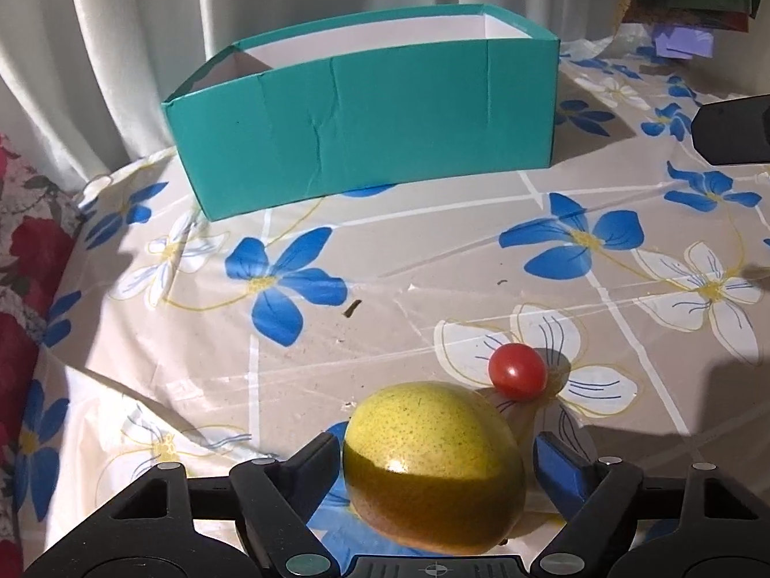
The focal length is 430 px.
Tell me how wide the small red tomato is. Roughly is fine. That'd be about 26 mm.
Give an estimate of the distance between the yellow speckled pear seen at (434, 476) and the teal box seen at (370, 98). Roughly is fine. About 250 mm, straight-line.
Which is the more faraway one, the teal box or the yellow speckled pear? The farther one is the teal box.
